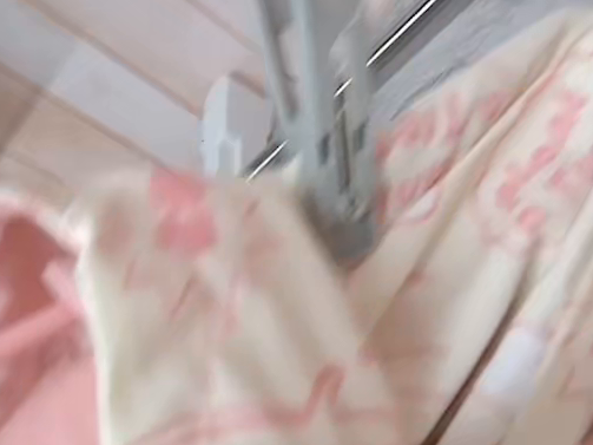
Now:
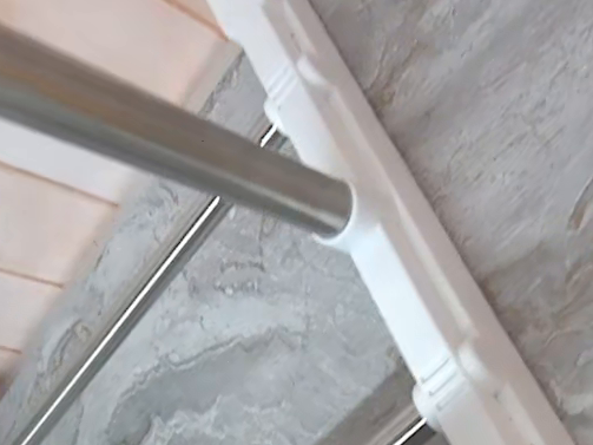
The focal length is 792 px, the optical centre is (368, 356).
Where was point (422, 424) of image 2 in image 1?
out of view
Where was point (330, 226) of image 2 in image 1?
out of view
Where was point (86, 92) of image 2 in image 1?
out of view
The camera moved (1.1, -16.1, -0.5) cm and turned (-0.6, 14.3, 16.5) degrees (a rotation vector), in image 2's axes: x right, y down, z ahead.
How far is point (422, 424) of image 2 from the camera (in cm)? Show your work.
In image 1: out of view, so can't triangulate
Estimated depth ≈ 30.7 cm
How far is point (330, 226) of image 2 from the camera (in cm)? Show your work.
In image 1: out of view, so can't triangulate
Estimated depth ≈ 30.8 cm
